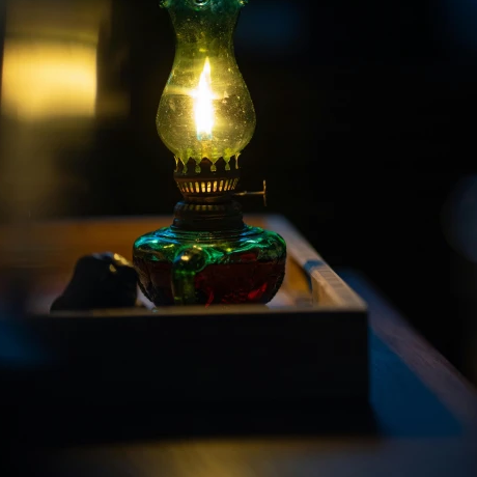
The dark object on tray at column 100, row 284: how long? A rough figure will do.
=> 0.06 meters
Report the longest visible dimension of the red glass in lamp base at column 209, row 267. A rough figure will do.
=> 0.10 meters
Find the depth of the red glass in lamp base at column 209, row 267. A rough figure will do.
=> 0.57 meters
